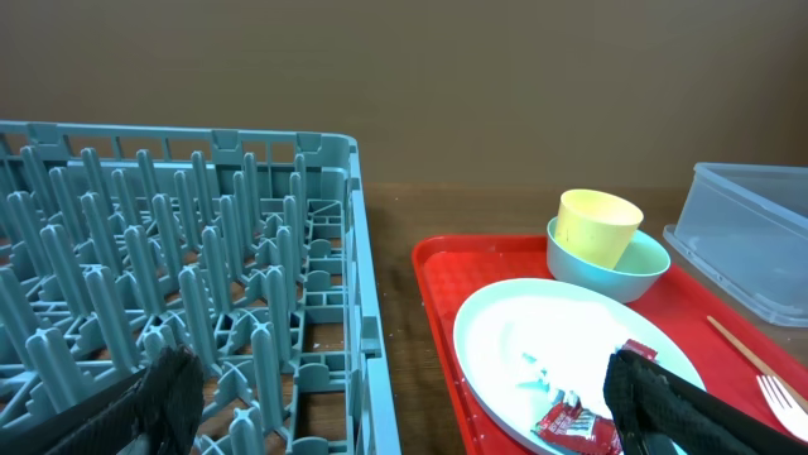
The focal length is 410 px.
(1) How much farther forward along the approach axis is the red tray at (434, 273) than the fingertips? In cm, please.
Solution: 29.4cm
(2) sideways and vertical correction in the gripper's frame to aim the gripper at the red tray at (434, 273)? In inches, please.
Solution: Right 1.2in, then down 6.3in
